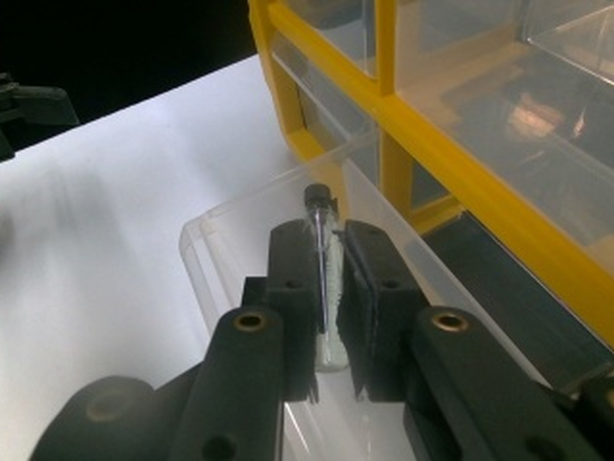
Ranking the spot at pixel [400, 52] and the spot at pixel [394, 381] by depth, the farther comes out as the spot at pixel [400, 52].
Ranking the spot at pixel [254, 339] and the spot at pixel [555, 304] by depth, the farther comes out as the spot at pixel [555, 304].
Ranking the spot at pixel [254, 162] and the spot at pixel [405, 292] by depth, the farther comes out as the spot at pixel [254, 162].
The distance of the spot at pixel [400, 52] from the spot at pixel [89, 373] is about 24.1 cm.
